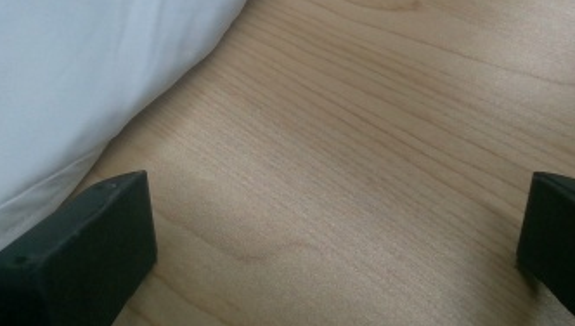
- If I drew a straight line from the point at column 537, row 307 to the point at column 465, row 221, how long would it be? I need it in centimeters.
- 2.6cm
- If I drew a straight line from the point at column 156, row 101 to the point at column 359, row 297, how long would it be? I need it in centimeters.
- 8.3cm
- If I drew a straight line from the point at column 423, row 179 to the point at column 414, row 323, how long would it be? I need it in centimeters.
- 3.8cm
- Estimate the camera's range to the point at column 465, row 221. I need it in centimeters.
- 9.8cm
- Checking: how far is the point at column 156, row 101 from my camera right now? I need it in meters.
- 0.119m
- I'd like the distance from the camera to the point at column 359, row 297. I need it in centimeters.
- 9.0cm
